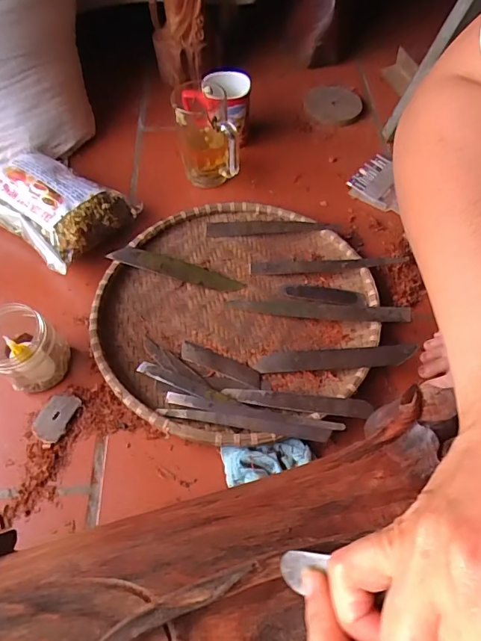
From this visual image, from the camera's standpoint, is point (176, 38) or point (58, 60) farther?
point (176, 38)

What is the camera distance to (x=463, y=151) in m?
0.23

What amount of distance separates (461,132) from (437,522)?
194 mm

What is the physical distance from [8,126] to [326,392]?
23.80 inches

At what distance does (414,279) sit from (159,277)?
0.33 m

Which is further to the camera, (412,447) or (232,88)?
(232,88)

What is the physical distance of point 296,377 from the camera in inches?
20.02

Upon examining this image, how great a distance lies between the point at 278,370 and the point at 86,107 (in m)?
0.56

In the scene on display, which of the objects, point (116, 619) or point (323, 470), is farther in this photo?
point (323, 470)

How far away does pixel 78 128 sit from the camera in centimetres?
71.1

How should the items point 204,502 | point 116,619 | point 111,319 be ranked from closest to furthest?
point 116,619 → point 204,502 → point 111,319

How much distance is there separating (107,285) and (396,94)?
59.4 centimetres

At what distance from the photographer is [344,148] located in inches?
28.20

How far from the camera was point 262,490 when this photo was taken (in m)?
0.26

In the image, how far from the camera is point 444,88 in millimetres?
245

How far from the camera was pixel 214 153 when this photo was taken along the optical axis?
64.6 cm

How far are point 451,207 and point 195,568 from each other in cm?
21.4

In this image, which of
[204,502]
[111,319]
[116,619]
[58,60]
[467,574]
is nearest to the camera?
[467,574]

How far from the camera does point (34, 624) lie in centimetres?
19.1

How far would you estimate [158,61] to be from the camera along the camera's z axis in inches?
34.80

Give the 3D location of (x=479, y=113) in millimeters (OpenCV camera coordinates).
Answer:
(124, -107, 231)

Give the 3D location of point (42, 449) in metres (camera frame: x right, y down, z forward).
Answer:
(-0.211, 0.138, 0.475)

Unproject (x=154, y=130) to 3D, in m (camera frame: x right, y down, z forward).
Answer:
(-0.148, -0.330, 0.771)
